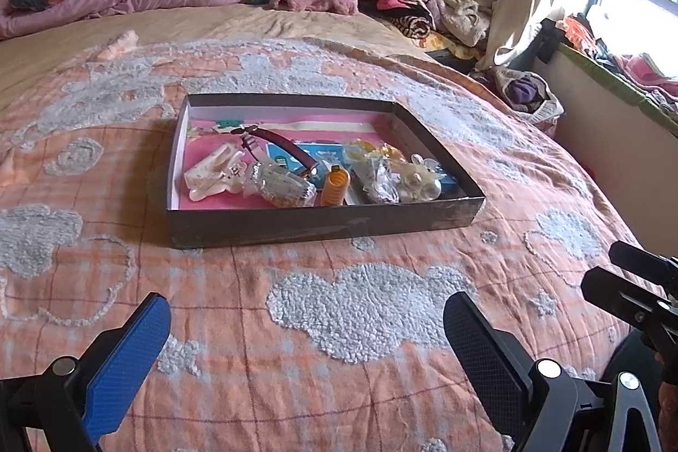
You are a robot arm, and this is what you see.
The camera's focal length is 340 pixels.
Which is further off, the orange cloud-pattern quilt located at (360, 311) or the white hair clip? the white hair clip
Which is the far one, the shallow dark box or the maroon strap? the maroon strap
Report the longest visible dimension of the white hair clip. 59 mm
